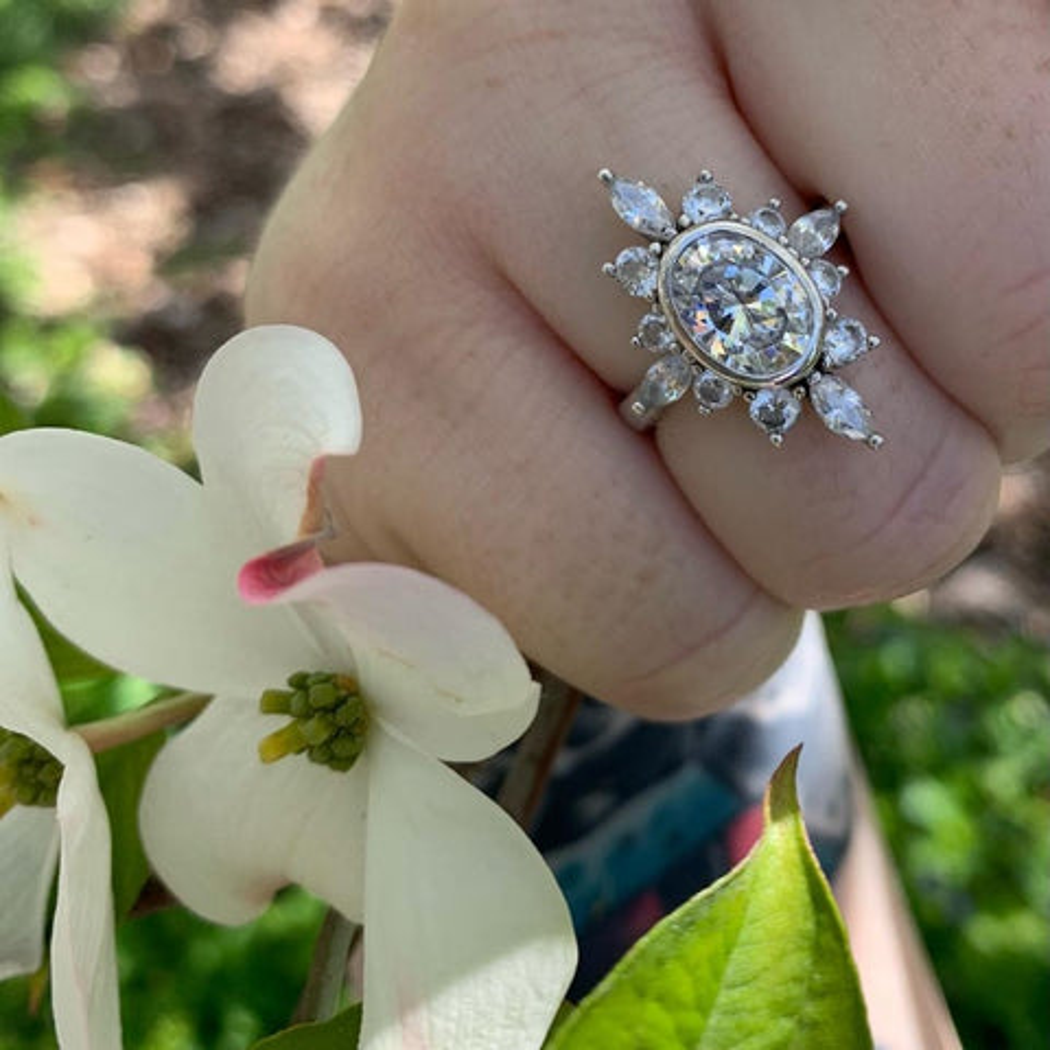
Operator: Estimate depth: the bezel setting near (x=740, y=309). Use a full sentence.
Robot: The bezel setting near (x=740, y=309) appears at a camera distance of 16.2 cm.
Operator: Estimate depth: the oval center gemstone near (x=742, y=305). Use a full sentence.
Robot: The oval center gemstone near (x=742, y=305) appears at a camera distance of 16.2 cm.
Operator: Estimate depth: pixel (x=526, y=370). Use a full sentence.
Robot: Pixel (x=526, y=370) appears at a camera distance of 16.5 cm.
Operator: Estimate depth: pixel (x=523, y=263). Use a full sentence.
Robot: Pixel (x=523, y=263) appears at a camera distance of 16.4 cm.
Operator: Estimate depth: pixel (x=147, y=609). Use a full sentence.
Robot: Pixel (x=147, y=609) appears at a camera distance of 13.7 cm.
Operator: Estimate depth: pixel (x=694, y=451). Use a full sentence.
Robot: Pixel (x=694, y=451) appears at a camera distance of 16.5 cm.
